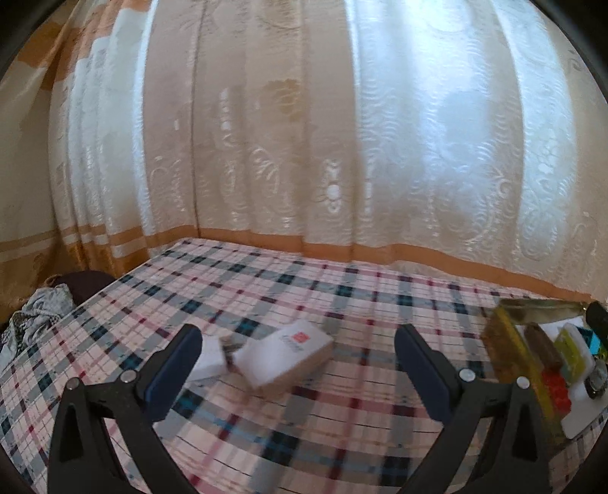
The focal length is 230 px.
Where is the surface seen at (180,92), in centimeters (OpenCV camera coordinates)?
(-22.1, -31.6, 31.3)

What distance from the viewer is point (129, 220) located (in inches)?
18.87

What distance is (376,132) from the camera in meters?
0.262

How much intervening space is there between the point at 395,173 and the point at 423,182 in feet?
0.179

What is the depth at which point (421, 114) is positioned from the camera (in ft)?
0.854

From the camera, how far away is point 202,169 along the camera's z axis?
0.382 m

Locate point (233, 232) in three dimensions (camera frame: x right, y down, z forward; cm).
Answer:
(-12.3, -5.3, 43.4)

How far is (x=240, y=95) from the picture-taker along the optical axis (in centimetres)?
30.2

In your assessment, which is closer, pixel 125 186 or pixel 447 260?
pixel 447 260

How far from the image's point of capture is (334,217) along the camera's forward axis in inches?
13.82

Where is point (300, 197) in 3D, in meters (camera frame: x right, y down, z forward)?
(0.005, -0.099, 0.361)

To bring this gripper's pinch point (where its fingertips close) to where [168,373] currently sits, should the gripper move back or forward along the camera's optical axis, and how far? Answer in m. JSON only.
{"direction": "back", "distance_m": 0.062}

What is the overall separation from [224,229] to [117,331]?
0.921ft

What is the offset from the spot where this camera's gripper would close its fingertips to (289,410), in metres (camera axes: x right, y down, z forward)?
(-0.006, 0.082, 0.023)

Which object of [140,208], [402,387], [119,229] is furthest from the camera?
[119,229]

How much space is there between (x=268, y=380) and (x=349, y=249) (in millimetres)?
257

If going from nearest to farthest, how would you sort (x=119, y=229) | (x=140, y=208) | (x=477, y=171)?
(x=477, y=171)
(x=140, y=208)
(x=119, y=229)

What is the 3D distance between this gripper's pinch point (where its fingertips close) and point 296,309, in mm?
142

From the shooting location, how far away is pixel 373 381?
0.175 metres

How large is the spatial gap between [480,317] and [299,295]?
0.838 ft

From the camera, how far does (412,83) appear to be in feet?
0.769

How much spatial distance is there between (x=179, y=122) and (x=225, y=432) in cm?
47.4

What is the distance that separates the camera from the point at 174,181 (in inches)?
15.86

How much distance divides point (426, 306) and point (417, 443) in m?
0.188

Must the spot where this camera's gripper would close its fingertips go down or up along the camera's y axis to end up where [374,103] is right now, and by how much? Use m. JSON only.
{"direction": "up", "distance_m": 0.239}

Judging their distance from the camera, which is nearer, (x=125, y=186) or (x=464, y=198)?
(x=464, y=198)

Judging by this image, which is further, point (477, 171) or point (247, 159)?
point (247, 159)
